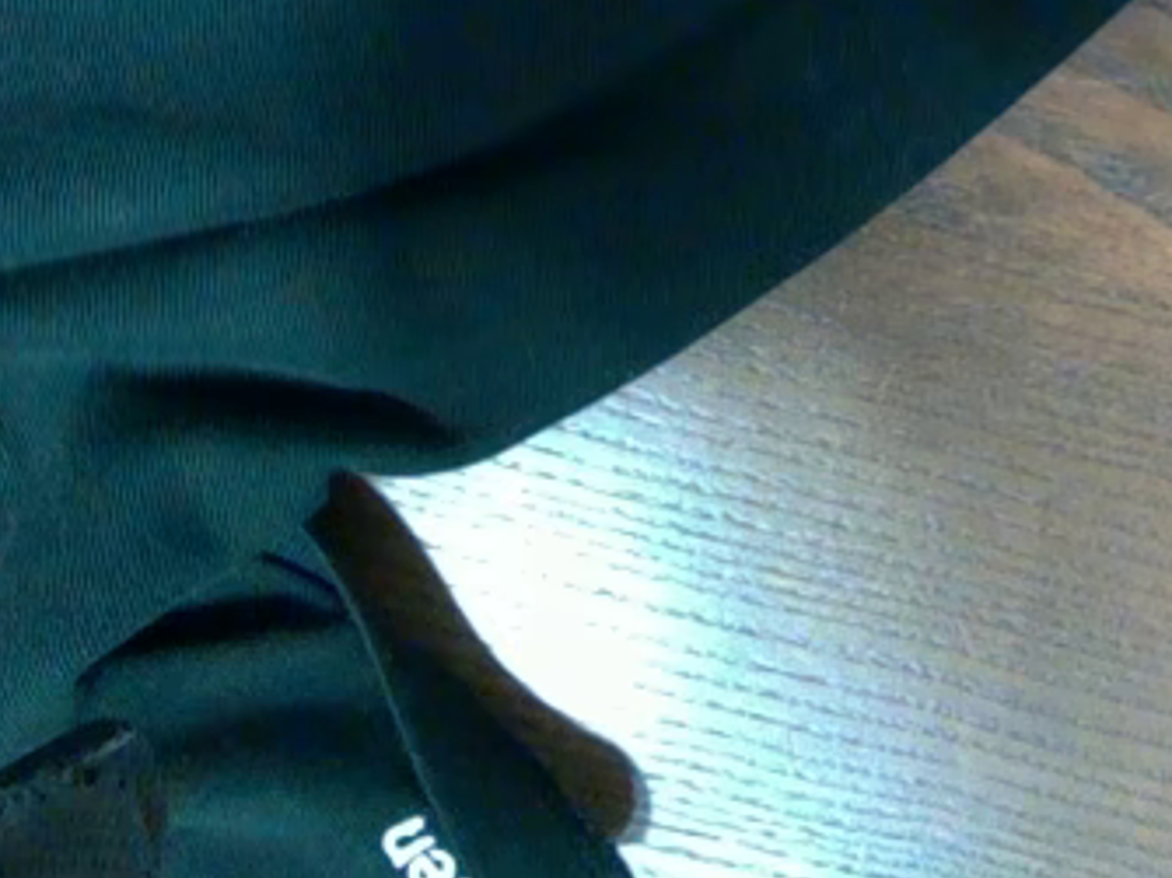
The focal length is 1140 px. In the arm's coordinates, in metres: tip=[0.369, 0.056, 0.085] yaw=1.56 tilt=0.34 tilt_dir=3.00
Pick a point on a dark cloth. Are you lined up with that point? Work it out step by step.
Dark cloth: pixel (201, 131)
Where the gripper would land: (666, 510)
Offset right in the picture ≈ -0.067 m
Offset up in the picture ≈ 0.060 m
Picture right, in the arm's axes = (cos(yaw), sin(yaw)) = (cos(1.56), sin(1.56)) = (0.011, 1.000)
Picture up, in the arm's axes = (-sin(yaw), cos(yaw)) = (-1.000, 0.011)
Move = offset right * picture right + offset up * picture up = -0.067 * (0.011, 1.000) + 0.060 * (-1.000, 0.011) = (-0.061, -0.066) m
Goal = tip + move = (0.369, 0.056) + (-0.061, -0.066) = (0.308, -0.010) m
Length of the move = sqrt((-0.061)^2 + (-0.066)^2) = 0.090 m
Lined up (within 0.02 m)? 0.090 >= 0.02, so no
